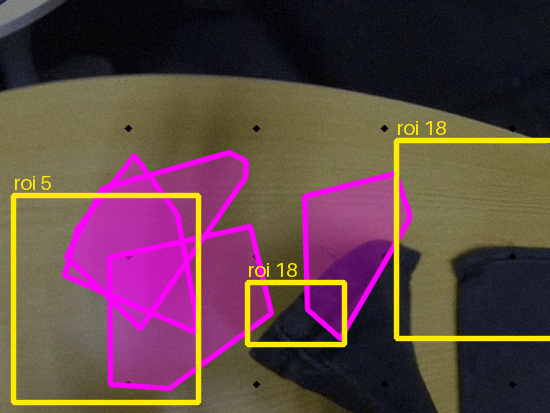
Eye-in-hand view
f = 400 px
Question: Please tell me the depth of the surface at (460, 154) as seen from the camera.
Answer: 330 mm

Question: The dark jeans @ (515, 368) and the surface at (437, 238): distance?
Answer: 167 mm

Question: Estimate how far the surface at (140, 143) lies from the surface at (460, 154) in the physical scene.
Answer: 271 mm

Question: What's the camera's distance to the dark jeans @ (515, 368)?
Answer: 280 mm

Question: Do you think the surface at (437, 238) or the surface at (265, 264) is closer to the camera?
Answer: the surface at (265, 264)

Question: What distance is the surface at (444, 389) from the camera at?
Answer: 261 mm

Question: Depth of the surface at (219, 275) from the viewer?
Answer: 246 mm

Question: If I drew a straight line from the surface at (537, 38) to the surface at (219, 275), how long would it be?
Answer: 595 mm

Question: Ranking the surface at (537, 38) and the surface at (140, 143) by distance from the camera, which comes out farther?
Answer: the surface at (537, 38)

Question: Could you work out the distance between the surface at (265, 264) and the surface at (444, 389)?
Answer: 188 mm

